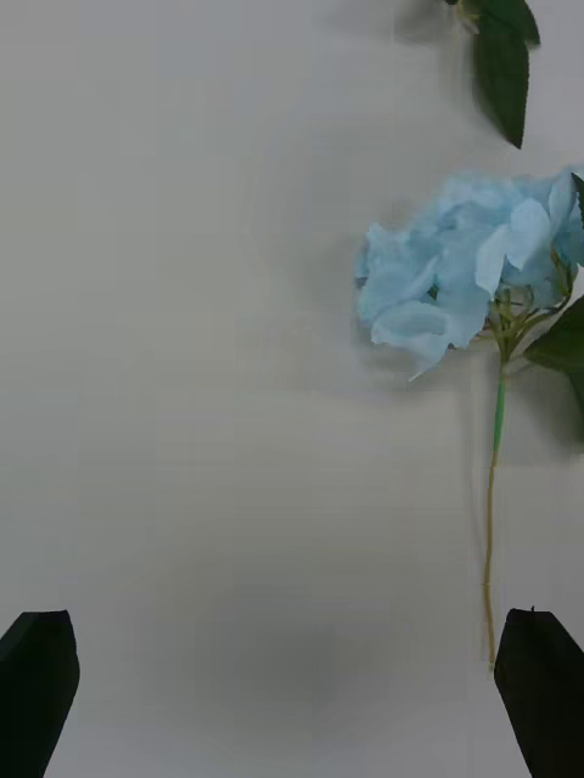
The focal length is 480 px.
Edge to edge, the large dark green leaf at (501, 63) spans 3.1 cm.
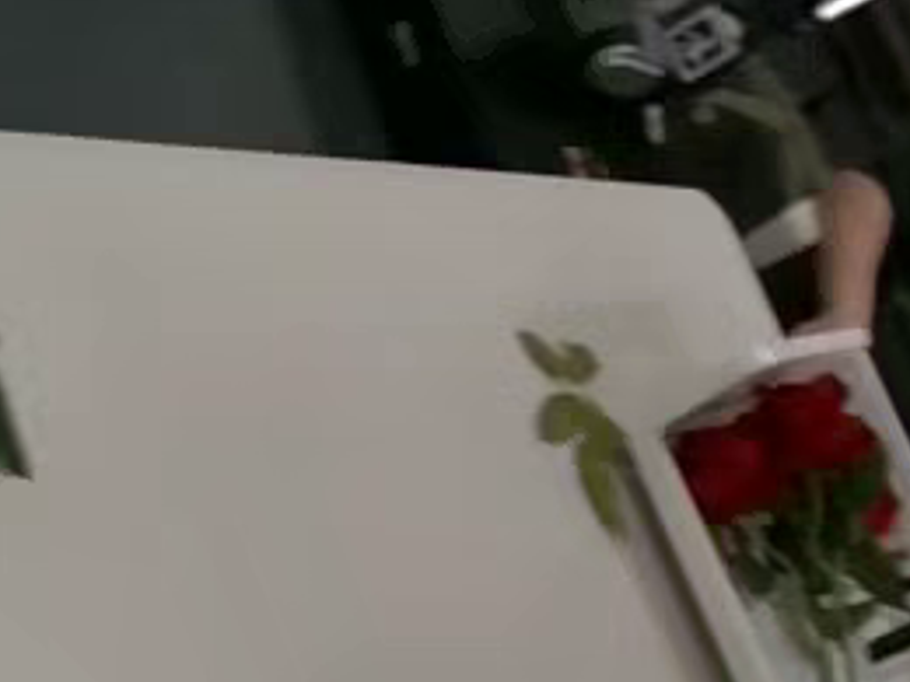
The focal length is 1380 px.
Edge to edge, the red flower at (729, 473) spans 5.9 cm.
